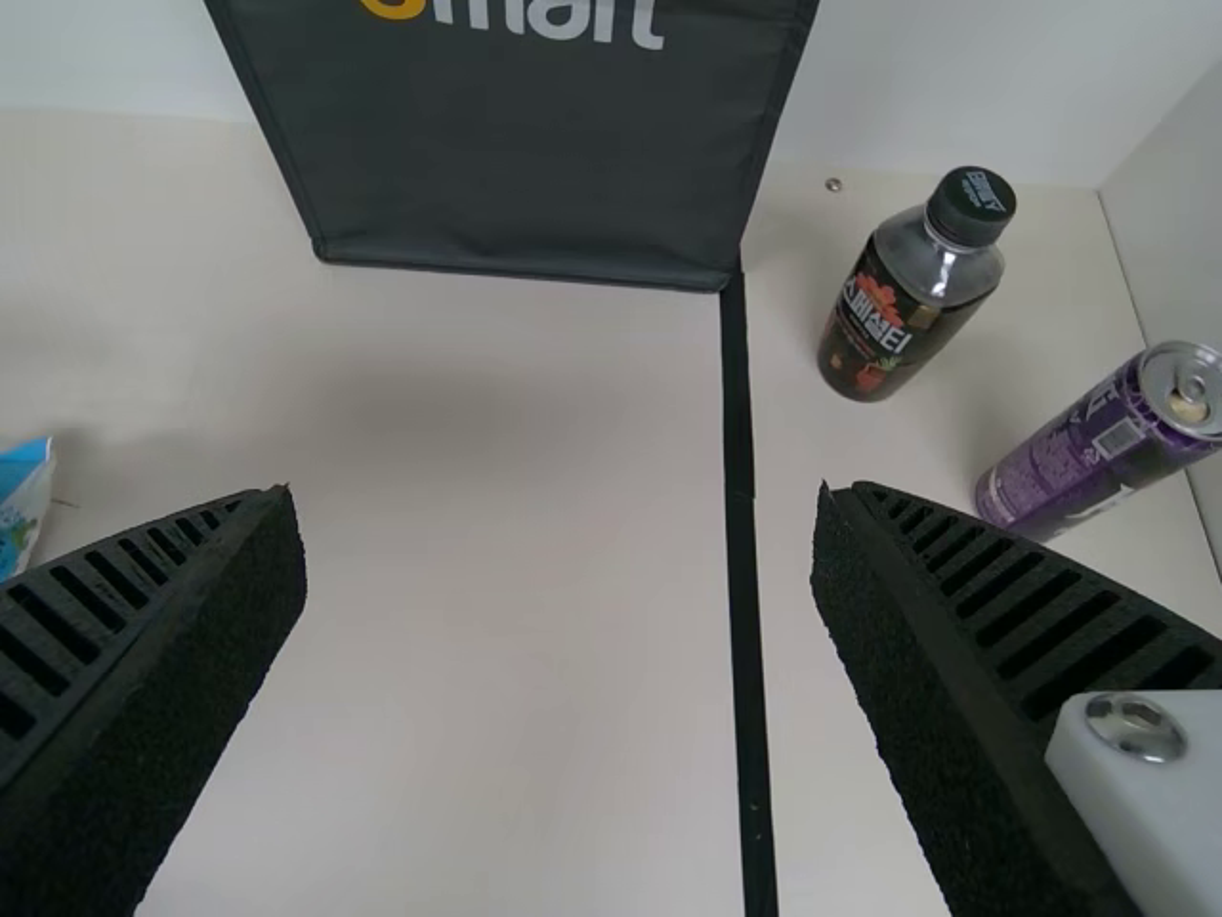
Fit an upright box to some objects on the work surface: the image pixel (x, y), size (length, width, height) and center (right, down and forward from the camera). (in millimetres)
dark plastic bottle: [927, 270], [65, 52, 165], [174, -89, 446] mm

